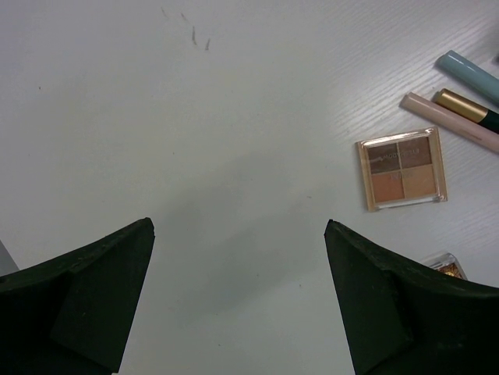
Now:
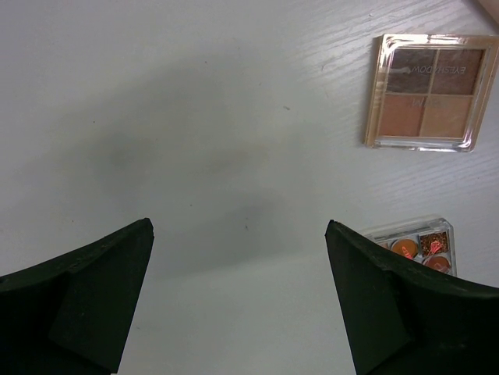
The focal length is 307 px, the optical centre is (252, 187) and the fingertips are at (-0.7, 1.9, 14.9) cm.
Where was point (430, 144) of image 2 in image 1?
[415, 201]
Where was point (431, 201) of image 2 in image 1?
[433, 242]
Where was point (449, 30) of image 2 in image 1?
[400, 129]
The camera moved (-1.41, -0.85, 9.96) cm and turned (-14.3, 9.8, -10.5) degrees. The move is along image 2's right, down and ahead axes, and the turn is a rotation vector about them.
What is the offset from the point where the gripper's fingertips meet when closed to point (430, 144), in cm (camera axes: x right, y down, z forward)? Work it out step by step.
Match in image 1: (415, 201)
Lens distortion: small
Without the rotation = (415, 201) rotated by (14.3, -9.8, 10.5) degrees = (356, 149)
Parallax in x = 356 - 430 = -74 px
Pixels from centre = 356 - 252 = 104 px
Depth = (focal length * move right - pixels from centre * move ahead) / parallax = (307 * (-1.41) - 104 * 9.96) / (-74) = (-432.87 - 1035.84) / (-74) = -1468.71 / (-74) = 19.8 cm
Right of the camera ≈ 11.6 cm
Down from the camera ≈ -2.9 cm
From the fingertips = (right, down, depth) - fingertips = (11.6, -2.9, 19.8) - (-0.7, 1.9, 14.9) = (12.3, -4.8, 4.9) cm
Is that point where the fingertips would close? no
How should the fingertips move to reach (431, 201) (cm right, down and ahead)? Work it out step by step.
Match in image 1: (433, 242)
Lens distortion: small
Without the rotation = (433, 242) rotated by (14.3, -9.8, 10.5) degrees = (360, 188)
Parallax in x = 360 - 431 = -71 px
Pixels from centre = 360 - 252 = 108 px
Depth = (focal length * move right - pixels from centre * move ahead) / parallax = (307 * (-1.41) - 108 * 9.96) / (-71) = (-432.87 - 1075.68) / (-71) = -1508.55 / (-71) = 21.2 cm
Right of the camera ≈ 12.5 cm
Down from the camera ≈ 1.0 cm
From the fingertips = (right, down, depth) - fingertips = (12.5, 1.0, 21.2) - (-0.7, 1.9, 14.9) = (13.2, -0.9, 6.3) cm
Is that point where the fingertips would close? no
